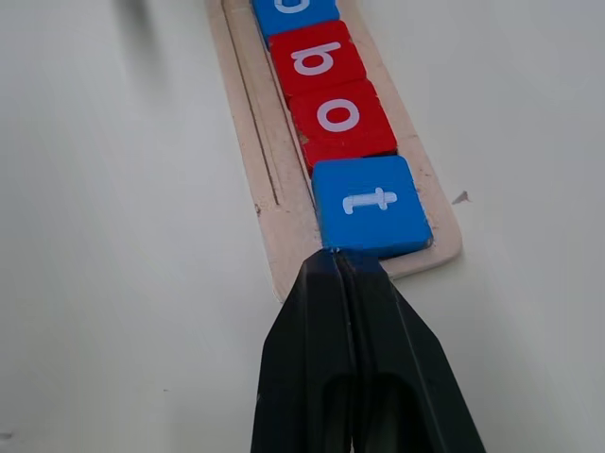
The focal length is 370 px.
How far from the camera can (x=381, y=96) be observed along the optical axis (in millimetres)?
146

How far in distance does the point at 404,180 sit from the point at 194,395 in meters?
0.10

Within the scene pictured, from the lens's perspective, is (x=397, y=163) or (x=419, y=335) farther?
(x=397, y=163)

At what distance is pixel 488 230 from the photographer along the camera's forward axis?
0.427ft

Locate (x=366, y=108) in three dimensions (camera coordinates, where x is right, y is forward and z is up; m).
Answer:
(0.025, 0.136, 0.043)

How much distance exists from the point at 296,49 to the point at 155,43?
0.06 m

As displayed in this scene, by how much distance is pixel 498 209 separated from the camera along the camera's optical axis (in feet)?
0.44

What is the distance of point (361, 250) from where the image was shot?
0.377 ft

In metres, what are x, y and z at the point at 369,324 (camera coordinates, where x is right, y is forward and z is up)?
(0.012, 0.065, -0.017)

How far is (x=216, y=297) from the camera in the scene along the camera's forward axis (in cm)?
12.3

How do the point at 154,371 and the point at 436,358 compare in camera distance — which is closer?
the point at 436,358

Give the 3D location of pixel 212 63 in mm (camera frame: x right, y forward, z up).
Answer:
(-36, 153, 67)

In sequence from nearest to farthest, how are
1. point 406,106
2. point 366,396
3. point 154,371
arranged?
point 366,396, point 154,371, point 406,106

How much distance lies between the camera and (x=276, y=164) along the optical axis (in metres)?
0.14

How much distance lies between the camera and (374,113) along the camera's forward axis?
0.443 feet

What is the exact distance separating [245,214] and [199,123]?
1.68 inches

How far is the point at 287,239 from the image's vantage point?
0.417 ft

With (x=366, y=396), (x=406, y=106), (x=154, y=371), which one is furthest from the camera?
(x=406, y=106)

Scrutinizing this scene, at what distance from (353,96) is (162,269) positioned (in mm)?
92

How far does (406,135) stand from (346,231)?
0.166 ft

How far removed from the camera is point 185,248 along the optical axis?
0.13 m
